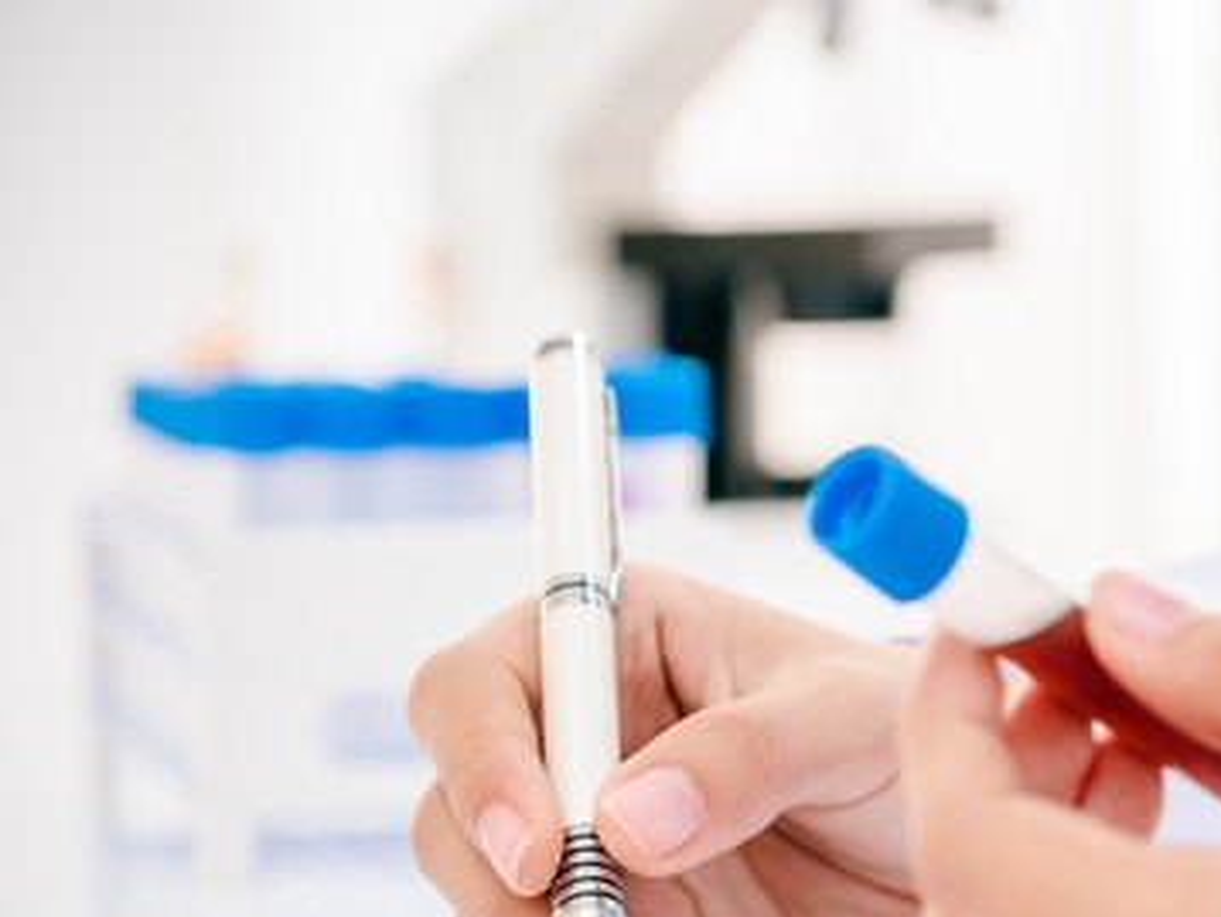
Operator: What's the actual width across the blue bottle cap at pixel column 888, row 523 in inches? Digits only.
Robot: 0.6
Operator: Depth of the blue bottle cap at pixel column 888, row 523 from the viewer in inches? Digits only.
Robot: 19.8
